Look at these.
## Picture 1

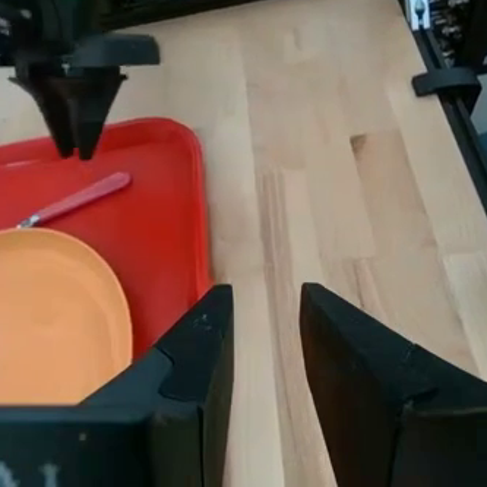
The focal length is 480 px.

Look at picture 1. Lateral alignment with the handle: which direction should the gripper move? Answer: Left.
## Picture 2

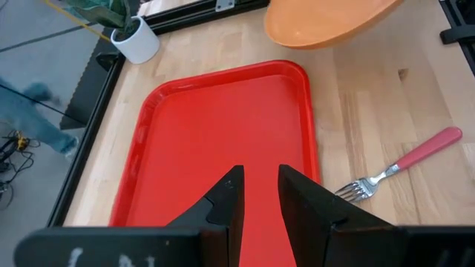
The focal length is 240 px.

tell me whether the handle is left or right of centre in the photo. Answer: Right.
